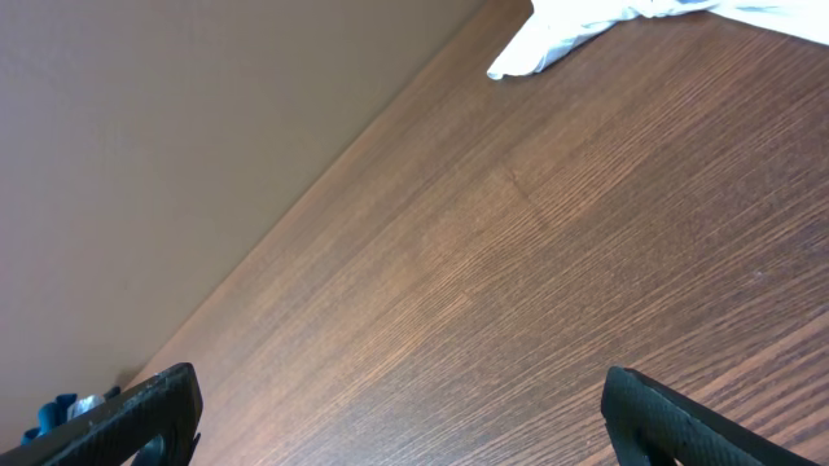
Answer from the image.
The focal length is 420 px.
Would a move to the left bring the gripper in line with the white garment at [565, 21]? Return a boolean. False
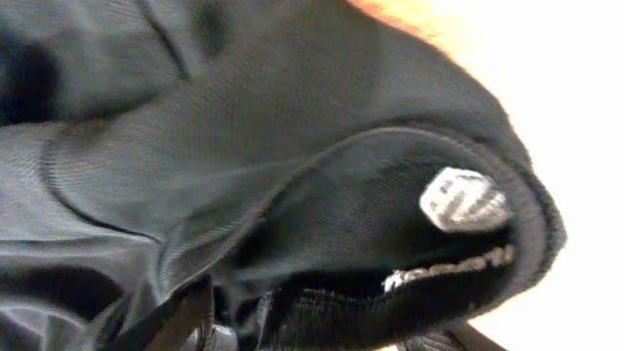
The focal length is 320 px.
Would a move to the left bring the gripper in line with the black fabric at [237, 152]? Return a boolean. True
